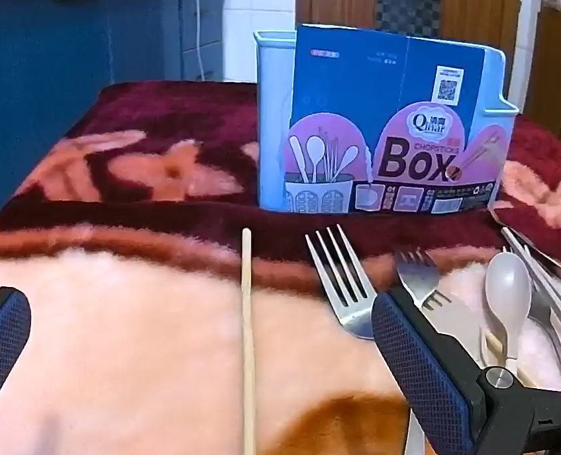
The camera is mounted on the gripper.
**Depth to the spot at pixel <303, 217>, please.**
Around 25.7 centimeters.

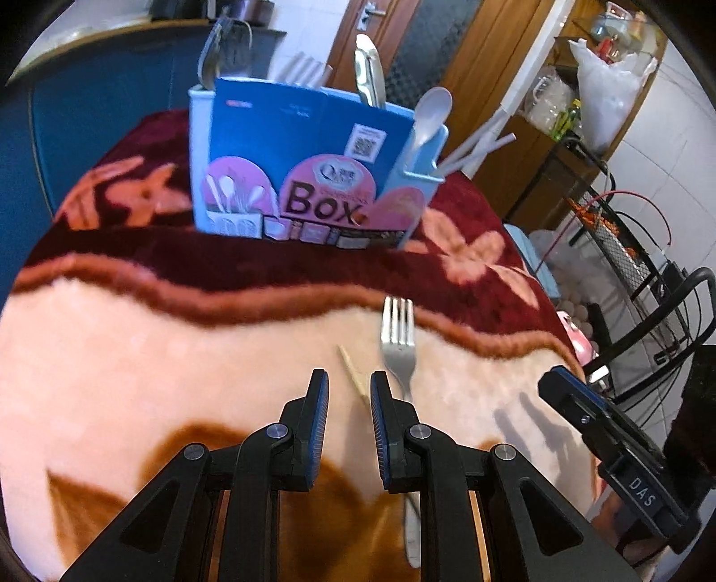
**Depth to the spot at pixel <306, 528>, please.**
Around 10.0 centimeters.

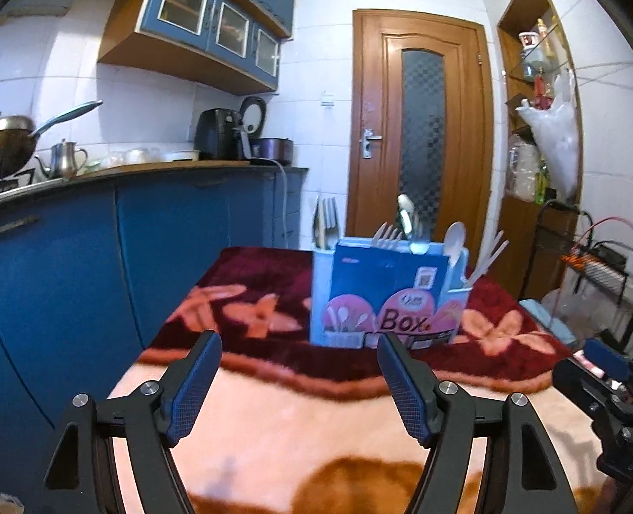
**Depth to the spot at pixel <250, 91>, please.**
Around 143.7 centimeters.

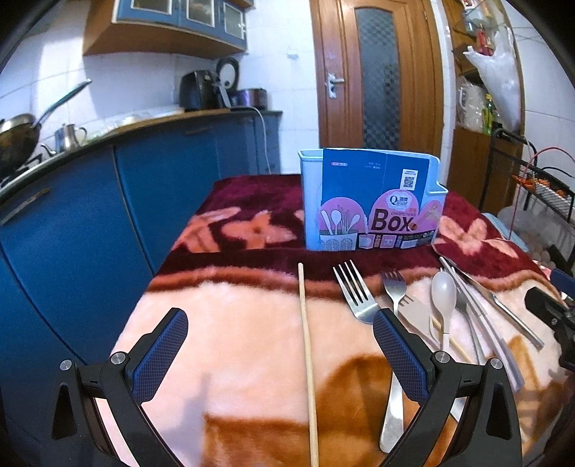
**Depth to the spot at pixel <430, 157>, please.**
Around 24.0 centimeters.

